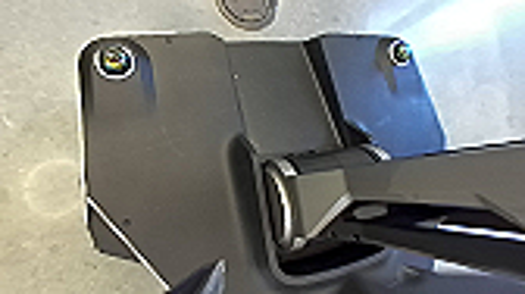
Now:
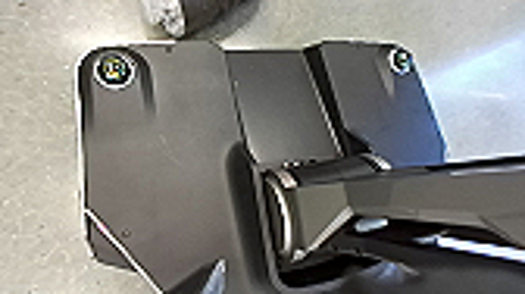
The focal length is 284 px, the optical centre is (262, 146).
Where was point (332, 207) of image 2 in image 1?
[332, 194]
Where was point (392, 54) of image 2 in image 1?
[392, 47]
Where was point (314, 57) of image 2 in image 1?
[313, 50]
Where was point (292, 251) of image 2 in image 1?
[292, 240]
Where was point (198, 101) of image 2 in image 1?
[198, 92]
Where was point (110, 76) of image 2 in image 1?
[111, 67]
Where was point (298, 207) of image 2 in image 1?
[298, 195]
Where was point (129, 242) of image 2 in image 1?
[130, 230]
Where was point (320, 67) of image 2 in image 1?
[320, 59]
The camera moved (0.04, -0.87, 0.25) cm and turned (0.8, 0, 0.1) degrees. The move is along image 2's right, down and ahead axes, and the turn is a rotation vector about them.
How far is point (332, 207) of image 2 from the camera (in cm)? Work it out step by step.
Same point in image 1: (332, 194)
Lens distortion: small
Corrected for the turn = (332, 194) rotated by (-0.8, 0, -0.1) degrees = (332, 198)
Parallax in y = 198 - 207 = -9 px, too small to triangulate
Estimated depth ~ 29.9 cm
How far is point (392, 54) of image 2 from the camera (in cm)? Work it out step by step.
Same point in image 1: (392, 47)
Lens distortion: small
Corrected for the turn = (392, 47) rotated by (-0.8, 0, -0.1) degrees = (391, 51)
Parallax in y = 51 - 54 = -3 px, too small to triangulate
Estimated depth ~ 59.7 cm
